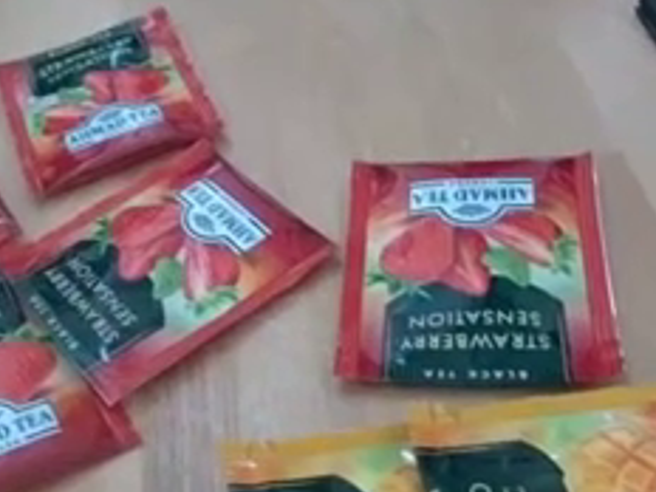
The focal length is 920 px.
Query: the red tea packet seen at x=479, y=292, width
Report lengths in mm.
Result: 64 mm
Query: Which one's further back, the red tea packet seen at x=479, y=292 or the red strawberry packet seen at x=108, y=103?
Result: the red strawberry packet
